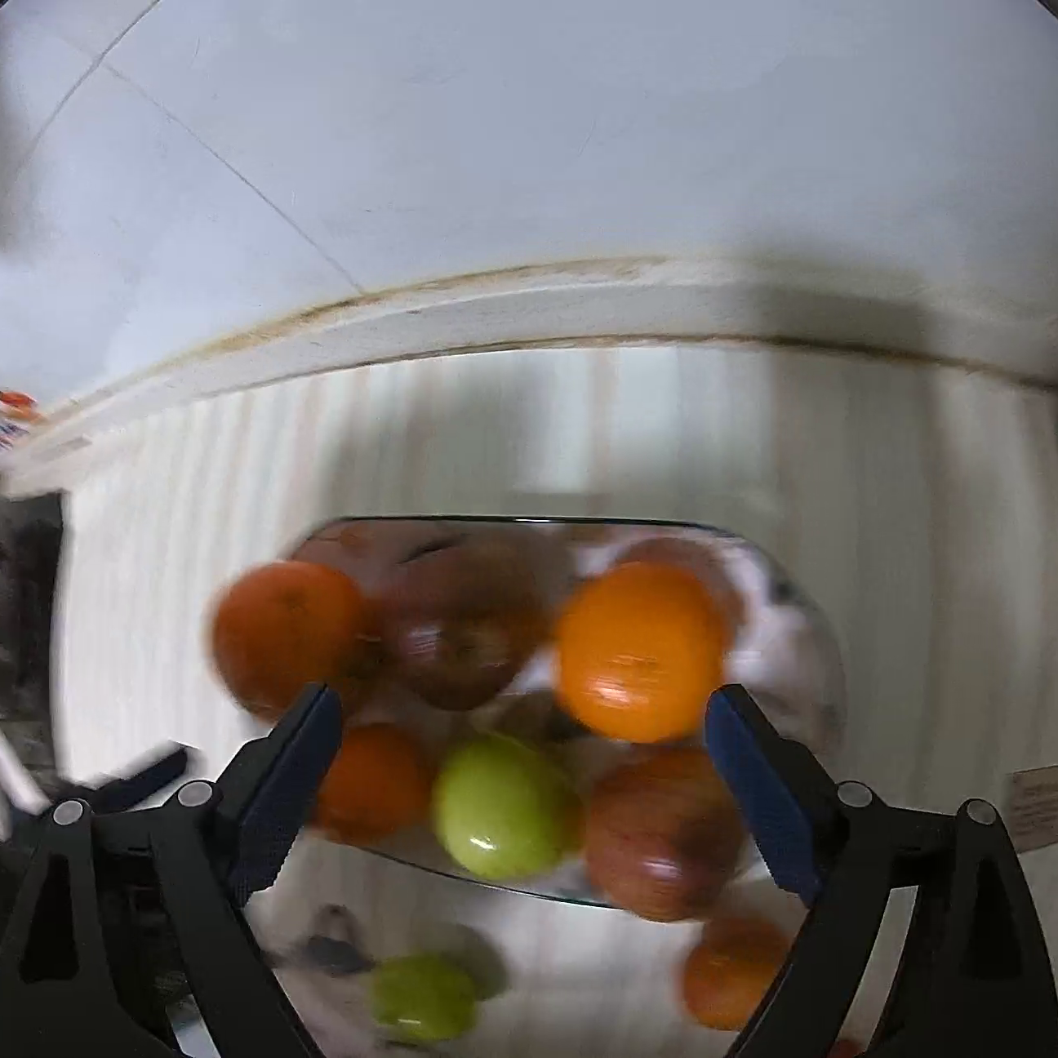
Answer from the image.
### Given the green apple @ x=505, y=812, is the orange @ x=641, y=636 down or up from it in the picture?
Up.

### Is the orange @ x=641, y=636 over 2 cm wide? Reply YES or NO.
YES.

